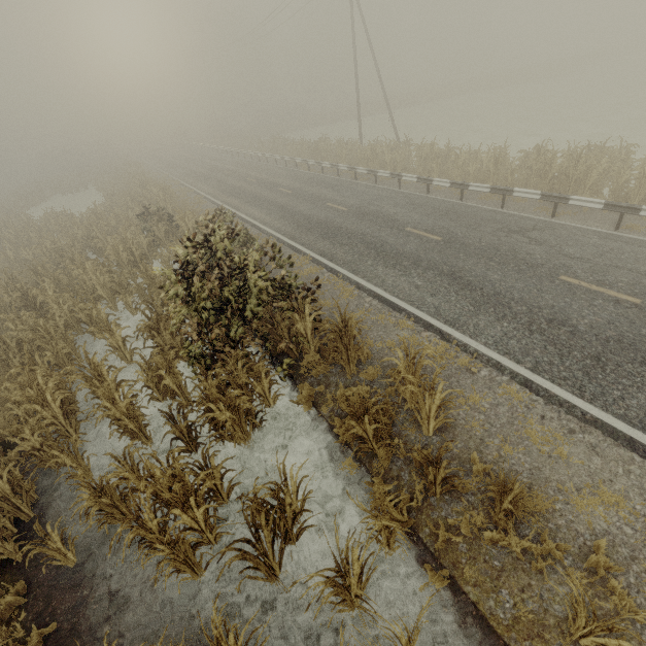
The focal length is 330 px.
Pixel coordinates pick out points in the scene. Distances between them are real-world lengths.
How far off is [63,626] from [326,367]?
6118 millimetres

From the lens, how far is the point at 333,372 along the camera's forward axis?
8.00 metres

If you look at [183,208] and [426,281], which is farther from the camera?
[183,208]

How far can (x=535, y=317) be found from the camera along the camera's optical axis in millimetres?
7951

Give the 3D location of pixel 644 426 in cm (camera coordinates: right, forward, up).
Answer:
(538, 555, -173)

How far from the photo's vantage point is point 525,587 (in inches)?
171

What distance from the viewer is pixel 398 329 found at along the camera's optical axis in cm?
884

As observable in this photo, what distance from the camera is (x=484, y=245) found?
11.1 meters

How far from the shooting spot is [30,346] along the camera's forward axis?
34.2ft

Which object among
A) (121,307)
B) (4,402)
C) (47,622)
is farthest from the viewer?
(121,307)

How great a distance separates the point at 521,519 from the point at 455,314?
4869mm

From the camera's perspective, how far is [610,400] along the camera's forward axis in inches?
237

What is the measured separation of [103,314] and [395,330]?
30.7ft

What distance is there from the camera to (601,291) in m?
8.25

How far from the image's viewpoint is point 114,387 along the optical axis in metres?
7.78

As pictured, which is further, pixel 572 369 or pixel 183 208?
pixel 183 208

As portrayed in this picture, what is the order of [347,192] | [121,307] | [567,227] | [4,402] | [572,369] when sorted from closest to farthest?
[572,369] < [4,402] < [567,227] < [121,307] < [347,192]
